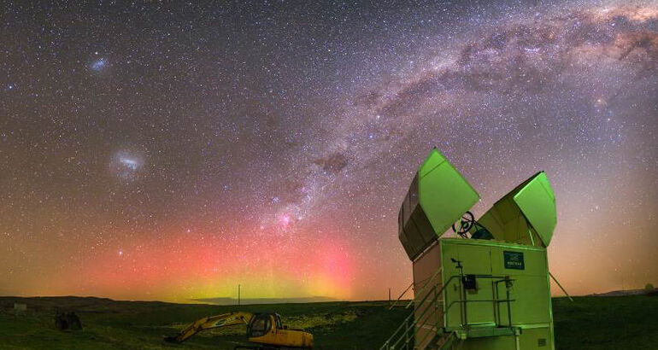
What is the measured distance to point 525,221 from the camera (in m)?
15.5

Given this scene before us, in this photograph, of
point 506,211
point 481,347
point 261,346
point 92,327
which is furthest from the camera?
point 92,327

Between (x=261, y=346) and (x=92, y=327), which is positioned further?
(x=92, y=327)

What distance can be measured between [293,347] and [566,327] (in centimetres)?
2896

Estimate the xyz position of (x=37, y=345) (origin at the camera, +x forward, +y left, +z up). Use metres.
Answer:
(29.23, 17.42, -10.18)

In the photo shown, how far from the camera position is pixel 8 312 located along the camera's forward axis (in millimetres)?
46875

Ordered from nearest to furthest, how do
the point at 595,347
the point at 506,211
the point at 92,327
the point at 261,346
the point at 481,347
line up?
1. the point at 481,347
2. the point at 506,211
3. the point at 261,346
4. the point at 595,347
5. the point at 92,327

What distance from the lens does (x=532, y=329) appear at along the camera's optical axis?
46.8 ft

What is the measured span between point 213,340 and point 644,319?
4014cm

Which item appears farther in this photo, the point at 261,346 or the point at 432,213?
the point at 261,346

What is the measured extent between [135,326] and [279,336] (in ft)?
204

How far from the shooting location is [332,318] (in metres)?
63.8

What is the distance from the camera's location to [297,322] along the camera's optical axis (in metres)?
64.4

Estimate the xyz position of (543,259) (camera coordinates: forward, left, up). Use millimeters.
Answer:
(14914, -6547, -2564)

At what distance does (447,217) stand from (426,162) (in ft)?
5.52

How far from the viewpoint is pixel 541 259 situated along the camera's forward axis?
14.9 m

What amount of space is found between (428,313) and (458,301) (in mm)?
2089

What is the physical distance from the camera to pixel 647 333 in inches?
1372

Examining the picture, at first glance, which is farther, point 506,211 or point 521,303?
point 506,211

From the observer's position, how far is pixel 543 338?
47.1 feet

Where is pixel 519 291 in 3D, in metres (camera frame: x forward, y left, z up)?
(14.34, -5.60, -3.42)

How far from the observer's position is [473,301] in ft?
45.1

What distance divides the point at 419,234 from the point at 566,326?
3361cm
